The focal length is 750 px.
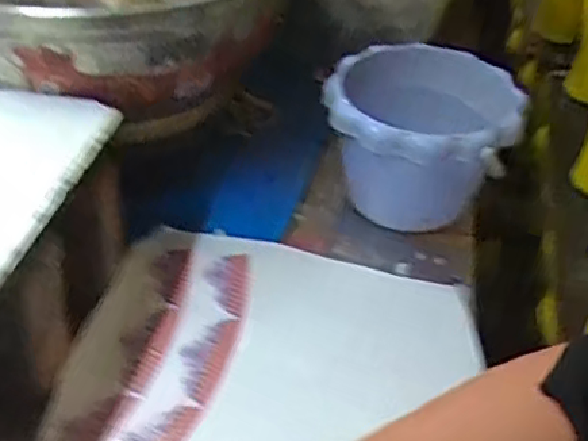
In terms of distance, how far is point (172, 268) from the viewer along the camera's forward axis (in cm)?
59.2

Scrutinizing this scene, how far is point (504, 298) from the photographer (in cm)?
107.8

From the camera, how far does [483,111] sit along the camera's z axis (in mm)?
660

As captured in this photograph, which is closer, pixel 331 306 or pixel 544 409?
pixel 544 409

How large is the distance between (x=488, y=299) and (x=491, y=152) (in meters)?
0.584

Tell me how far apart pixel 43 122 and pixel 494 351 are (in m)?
0.850

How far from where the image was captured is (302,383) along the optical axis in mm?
527

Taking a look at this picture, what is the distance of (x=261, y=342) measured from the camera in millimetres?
538

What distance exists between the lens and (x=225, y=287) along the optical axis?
0.575m

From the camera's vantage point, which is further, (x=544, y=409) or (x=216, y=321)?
(x=216, y=321)

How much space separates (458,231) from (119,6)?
1.185ft

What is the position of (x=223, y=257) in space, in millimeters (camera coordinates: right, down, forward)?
(-56, 29, 593)

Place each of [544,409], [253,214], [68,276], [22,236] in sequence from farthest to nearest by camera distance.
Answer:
[253,214], [68,276], [22,236], [544,409]

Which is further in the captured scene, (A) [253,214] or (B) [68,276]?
(A) [253,214]

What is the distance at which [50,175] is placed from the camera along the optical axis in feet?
1.481

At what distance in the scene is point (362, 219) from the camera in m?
0.653

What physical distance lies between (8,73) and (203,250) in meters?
0.197

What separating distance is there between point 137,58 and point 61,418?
0.812ft

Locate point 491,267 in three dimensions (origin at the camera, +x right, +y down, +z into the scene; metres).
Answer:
(0.268, 0.063, 1.032)

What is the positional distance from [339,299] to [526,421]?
0.812 ft

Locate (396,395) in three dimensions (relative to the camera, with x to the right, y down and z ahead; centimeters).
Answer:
(7.4, 12.6, 54.4)

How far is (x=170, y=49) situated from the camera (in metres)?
0.503

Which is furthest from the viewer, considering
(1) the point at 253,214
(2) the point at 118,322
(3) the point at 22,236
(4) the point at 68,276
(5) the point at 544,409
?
(1) the point at 253,214
